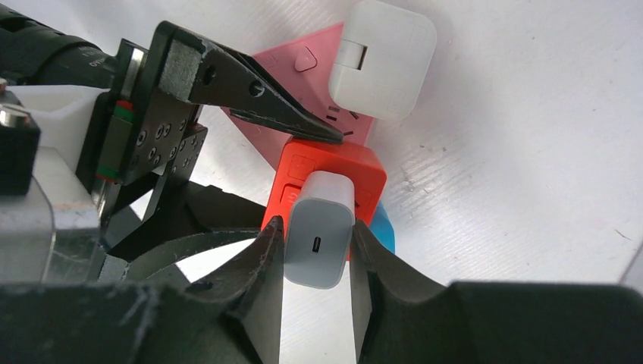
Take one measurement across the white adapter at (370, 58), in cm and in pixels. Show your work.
True span ≈ 5.8 cm
Endpoints: (338, 48), (425, 76)
Apparent span = √((425 - 338)² + (76 - 48)²) = 91 px
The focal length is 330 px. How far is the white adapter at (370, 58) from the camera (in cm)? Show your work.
Distance = focal length · true span / apparent span = 330 · 5.8 / 91 = 21.0 cm
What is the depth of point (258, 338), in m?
0.074
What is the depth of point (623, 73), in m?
0.217
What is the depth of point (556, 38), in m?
0.218
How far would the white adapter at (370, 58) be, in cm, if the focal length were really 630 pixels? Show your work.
Distance = focal length · true span / apparent span = 630 · 5.8 / 91 = 40.2 cm
